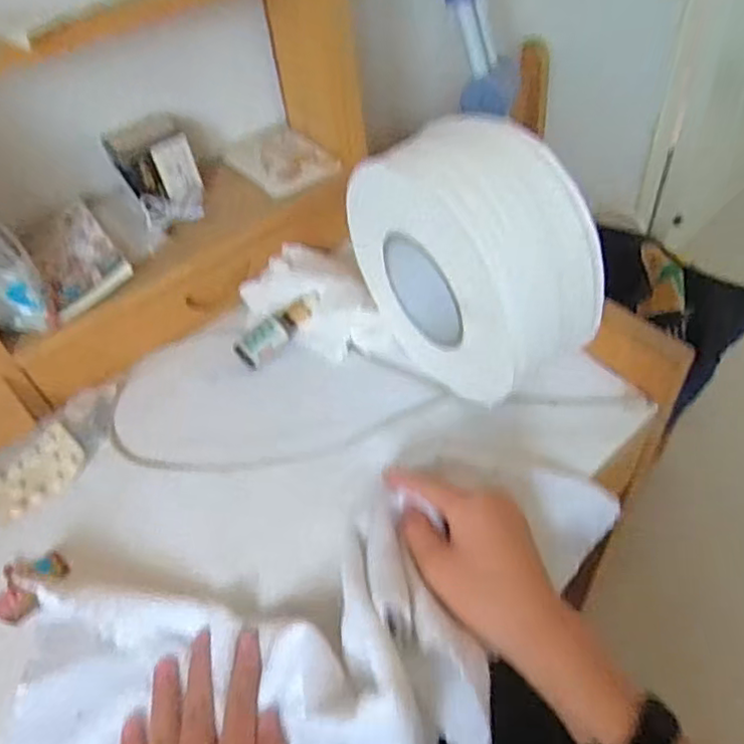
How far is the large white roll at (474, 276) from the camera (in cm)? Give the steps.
Endpoints: (421, 127), (557, 358)
True span ≈ 21.4 cm
Span in pixels = sqrt((557 - 421)^2 + (358 - 127)^2) = 268 px
Focal length ≈ 640 px
Distance from the camera = focal length * true span / span in pixels = 640 * 21.4 / 268 = 51.1 cm
